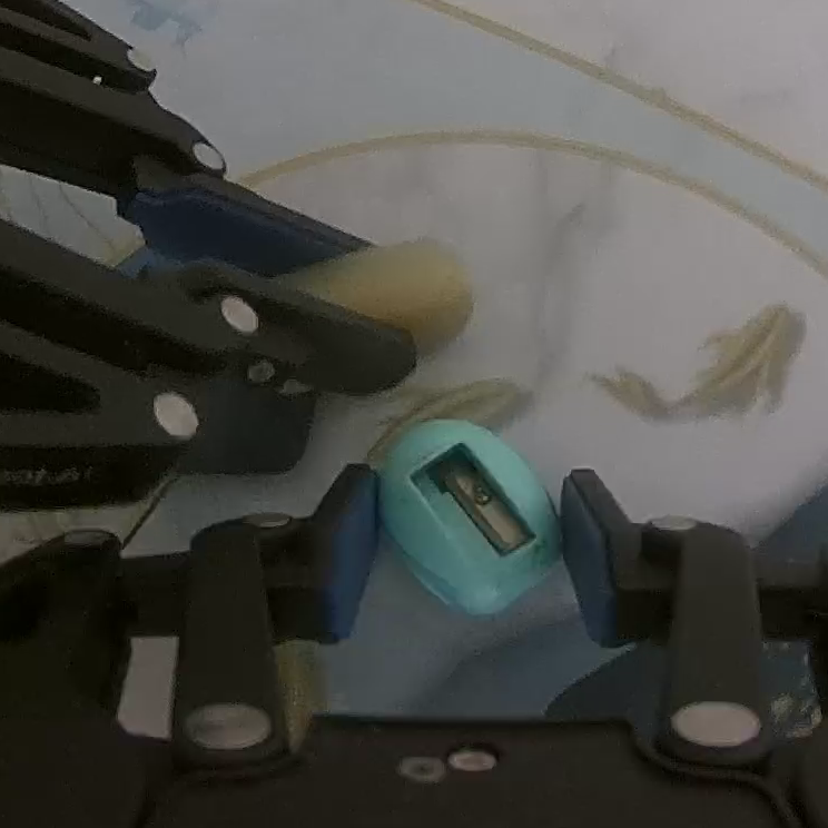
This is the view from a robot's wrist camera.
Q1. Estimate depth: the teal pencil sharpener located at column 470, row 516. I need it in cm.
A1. 14cm

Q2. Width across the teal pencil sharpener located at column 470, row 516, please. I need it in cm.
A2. 3cm

